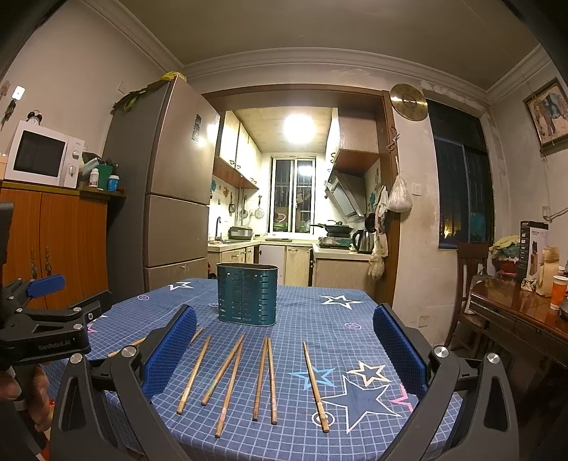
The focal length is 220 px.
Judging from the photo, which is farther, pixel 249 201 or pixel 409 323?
pixel 249 201

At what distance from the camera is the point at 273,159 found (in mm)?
3727

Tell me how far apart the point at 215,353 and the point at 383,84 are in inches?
80.45

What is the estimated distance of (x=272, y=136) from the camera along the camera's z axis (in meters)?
2.978

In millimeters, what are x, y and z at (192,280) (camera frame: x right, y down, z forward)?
(-403, 174, 909)

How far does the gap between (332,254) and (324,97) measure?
1.305 meters

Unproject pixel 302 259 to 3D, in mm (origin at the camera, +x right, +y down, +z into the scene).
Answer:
(283, 259, 3133)

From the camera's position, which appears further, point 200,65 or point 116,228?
point 200,65

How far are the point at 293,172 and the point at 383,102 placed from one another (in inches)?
97.08

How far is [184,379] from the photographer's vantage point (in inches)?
10.01

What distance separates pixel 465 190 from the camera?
4.488 ft

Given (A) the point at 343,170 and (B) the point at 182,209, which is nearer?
(B) the point at 182,209

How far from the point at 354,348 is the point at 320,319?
6.55 inches

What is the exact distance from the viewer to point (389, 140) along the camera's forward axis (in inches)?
53.52

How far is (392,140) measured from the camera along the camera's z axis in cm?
134.7

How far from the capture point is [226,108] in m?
1.712

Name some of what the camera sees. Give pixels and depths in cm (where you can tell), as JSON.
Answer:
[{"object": "chair", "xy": [468, 283], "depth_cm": 122.9}, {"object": "holder", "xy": [247, 294], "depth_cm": 49.1}, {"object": "wooden side table", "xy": [522, 312]}]

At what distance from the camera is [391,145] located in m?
1.351
